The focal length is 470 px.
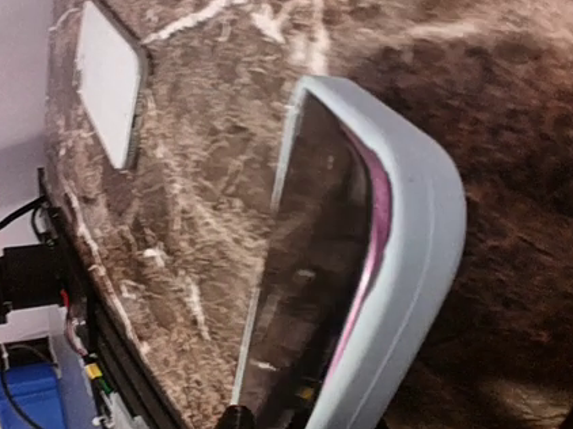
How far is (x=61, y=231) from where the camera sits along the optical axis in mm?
439

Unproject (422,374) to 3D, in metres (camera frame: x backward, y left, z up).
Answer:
(-0.108, -0.033, -0.040)

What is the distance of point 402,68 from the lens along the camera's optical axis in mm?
103

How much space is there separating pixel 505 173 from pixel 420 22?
40 mm

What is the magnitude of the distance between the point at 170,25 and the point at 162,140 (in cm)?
5.5

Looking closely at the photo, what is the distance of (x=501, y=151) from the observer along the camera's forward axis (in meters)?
0.086

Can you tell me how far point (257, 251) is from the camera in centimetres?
15.9

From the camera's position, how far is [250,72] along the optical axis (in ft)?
0.499

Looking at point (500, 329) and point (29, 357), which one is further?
point (29, 357)

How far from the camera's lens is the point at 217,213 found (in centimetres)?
17.9

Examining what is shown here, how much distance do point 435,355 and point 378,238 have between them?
63 mm

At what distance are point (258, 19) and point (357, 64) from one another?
50 mm

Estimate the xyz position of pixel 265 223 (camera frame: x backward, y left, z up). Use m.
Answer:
(-0.153, 0.007, -0.003)

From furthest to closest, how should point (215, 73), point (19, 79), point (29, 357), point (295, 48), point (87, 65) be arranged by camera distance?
point (29, 357), point (19, 79), point (87, 65), point (215, 73), point (295, 48)

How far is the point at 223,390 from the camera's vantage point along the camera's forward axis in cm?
19.3

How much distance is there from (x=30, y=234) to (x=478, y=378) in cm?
64.9

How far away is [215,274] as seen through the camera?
185 millimetres

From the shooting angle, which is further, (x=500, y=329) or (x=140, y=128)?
(x=140, y=128)

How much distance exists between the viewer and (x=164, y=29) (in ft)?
0.677

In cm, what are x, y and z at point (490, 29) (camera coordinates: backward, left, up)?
(-8.4, -4.2, 3.8)

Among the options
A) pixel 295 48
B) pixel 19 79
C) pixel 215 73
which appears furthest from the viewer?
pixel 19 79

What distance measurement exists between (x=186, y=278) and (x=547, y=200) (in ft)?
0.538
